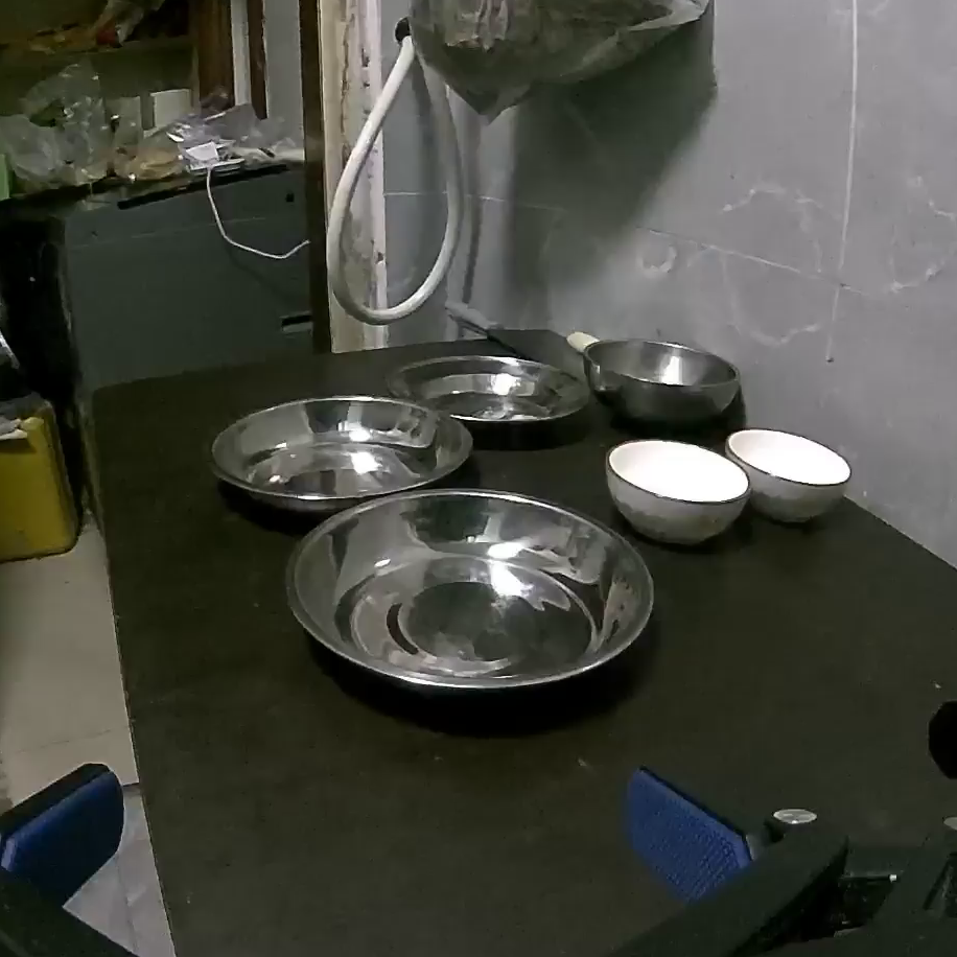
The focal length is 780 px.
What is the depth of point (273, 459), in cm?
50.3
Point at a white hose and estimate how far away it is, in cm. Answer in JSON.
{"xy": [449, 237], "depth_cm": 85.7}
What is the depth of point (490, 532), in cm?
39.6
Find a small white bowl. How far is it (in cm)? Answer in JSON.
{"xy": [774, 454], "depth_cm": 46.7}
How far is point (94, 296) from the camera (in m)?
1.157
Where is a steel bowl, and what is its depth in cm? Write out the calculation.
Position in the image: (472, 591)
Endpoints: (286, 590), (652, 590)
Size in pixels = 652 - 286 = 366 px
True size ~ 16.2 cm
Distance = focal length * true size / size in pixels = 780 * 16.2 / 366 = 34.5 cm
